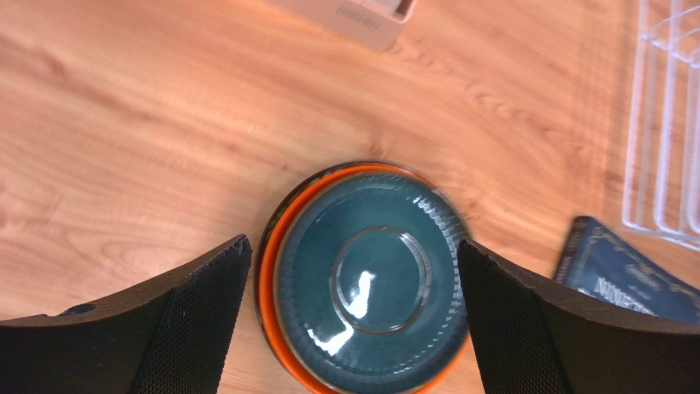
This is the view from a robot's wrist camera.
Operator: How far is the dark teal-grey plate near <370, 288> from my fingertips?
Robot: 3.3 in
